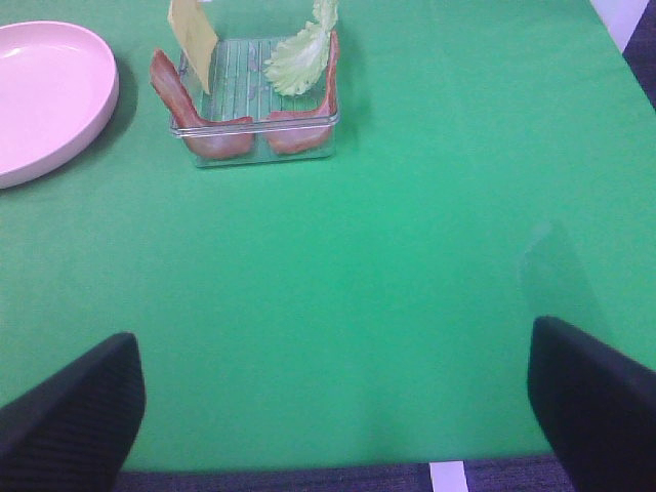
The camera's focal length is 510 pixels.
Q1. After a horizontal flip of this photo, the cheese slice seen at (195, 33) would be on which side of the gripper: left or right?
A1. right

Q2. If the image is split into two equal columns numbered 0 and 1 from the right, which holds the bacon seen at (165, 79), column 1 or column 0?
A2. column 1

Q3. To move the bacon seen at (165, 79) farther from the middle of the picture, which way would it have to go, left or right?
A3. left

